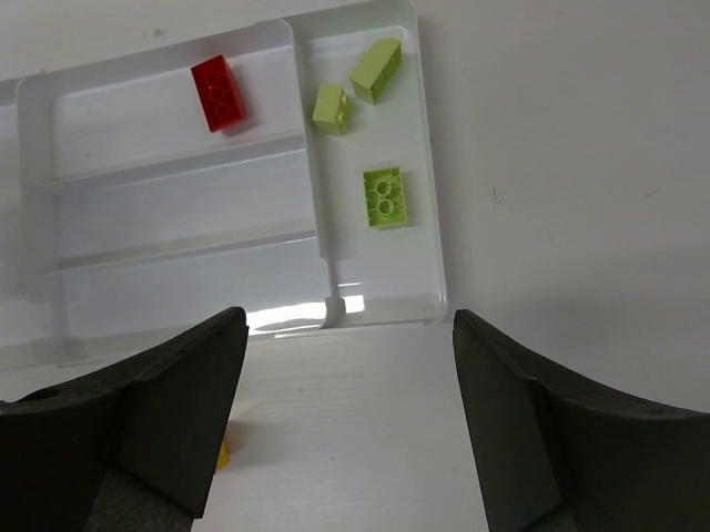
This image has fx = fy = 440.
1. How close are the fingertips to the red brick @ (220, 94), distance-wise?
0.310 metres
